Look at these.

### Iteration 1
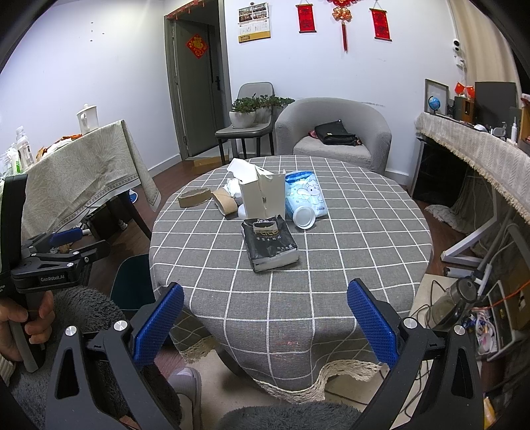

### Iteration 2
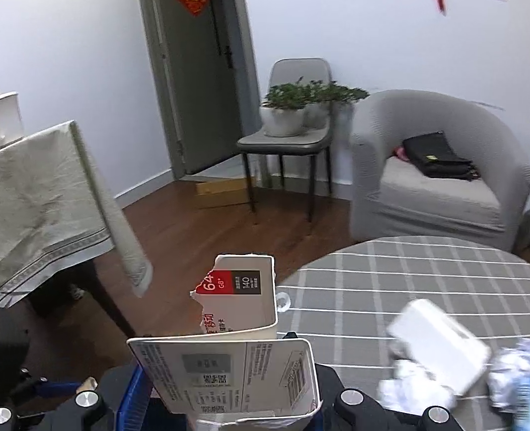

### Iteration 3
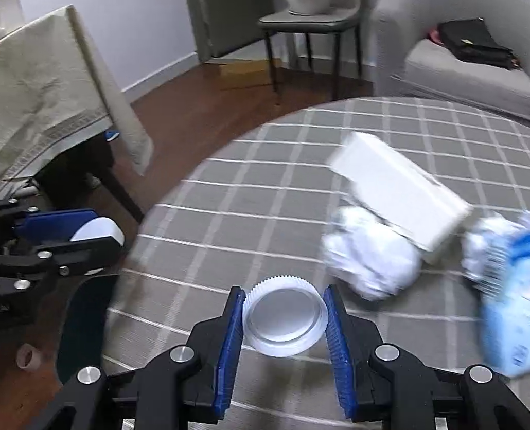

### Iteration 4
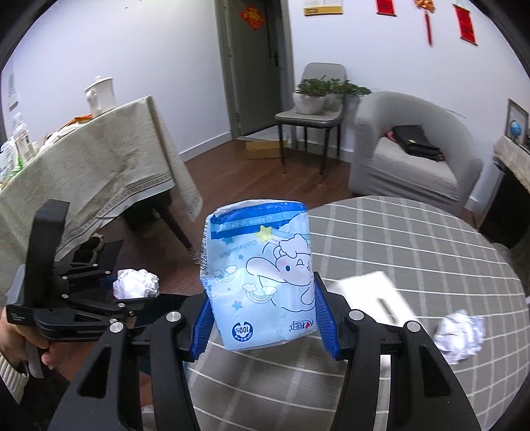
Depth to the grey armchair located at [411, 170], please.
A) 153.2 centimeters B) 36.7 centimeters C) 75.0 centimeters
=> C)
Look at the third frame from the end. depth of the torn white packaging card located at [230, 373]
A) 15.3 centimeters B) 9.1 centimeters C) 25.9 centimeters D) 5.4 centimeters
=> B)
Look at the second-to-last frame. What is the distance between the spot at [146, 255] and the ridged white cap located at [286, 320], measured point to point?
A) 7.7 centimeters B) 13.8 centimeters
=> B)
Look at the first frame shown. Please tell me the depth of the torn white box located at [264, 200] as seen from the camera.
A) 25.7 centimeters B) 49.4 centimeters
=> A)
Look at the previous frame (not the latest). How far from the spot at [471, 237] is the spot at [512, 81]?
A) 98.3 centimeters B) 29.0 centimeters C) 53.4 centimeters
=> A)
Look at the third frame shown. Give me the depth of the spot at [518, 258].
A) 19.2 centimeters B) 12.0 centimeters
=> B)
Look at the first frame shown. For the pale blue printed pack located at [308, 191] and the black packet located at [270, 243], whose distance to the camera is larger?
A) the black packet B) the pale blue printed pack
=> B)
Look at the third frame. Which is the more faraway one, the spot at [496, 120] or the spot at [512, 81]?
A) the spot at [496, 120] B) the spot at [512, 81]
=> B)
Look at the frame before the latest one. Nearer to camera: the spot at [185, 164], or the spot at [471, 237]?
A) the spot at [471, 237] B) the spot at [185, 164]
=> A)
